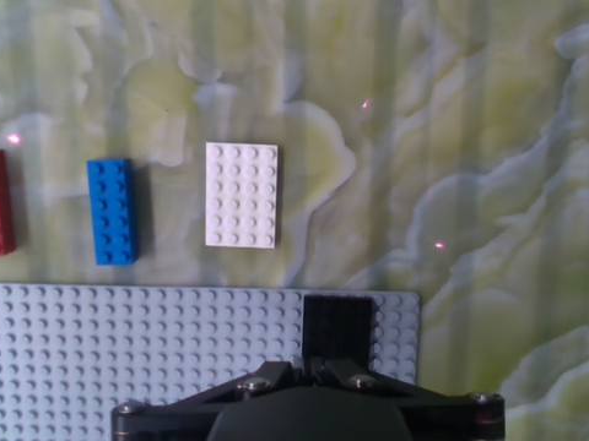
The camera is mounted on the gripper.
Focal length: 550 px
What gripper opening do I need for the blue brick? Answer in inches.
0.7 inches
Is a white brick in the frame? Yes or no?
yes
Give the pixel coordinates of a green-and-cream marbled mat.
(512, 183)
